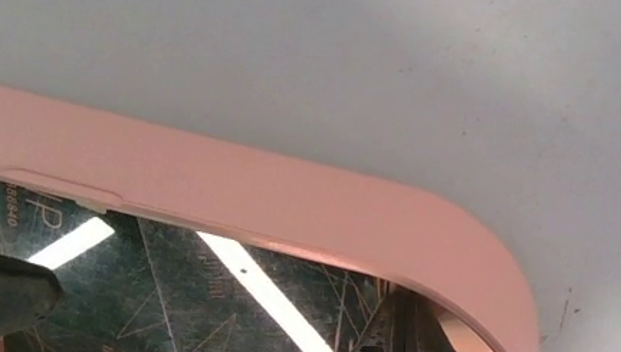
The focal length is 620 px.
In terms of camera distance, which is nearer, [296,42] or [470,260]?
[470,260]

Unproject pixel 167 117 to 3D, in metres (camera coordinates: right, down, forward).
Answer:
(-0.033, -0.014, 0.158)

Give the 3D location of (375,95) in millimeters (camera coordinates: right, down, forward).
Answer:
(15, -17, 137)

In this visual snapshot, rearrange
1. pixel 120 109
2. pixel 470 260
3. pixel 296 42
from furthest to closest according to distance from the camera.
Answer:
pixel 120 109
pixel 296 42
pixel 470 260

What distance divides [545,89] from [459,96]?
0.71 inches

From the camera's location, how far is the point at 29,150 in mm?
130

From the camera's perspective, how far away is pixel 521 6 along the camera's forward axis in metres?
0.12

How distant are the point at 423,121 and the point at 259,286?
57 mm

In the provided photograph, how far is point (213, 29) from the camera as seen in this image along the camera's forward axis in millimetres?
145

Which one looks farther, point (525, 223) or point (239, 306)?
point (239, 306)

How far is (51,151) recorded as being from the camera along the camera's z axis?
0.427ft

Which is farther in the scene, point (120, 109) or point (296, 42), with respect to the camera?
point (120, 109)

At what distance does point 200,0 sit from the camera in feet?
0.47

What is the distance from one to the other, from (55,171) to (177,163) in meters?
0.02

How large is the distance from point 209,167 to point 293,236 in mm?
32

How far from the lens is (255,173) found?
134mm

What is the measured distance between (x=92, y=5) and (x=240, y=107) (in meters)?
0.04

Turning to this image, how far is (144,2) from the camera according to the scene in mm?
149

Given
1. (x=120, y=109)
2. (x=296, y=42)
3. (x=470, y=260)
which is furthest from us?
(x=120, y=109)

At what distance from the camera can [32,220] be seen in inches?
6.69

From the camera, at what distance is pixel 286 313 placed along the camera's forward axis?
15.4 centimetres

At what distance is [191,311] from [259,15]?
0.247ft

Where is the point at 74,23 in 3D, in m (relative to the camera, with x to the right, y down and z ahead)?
(-0.053, -0.035, 0.157)
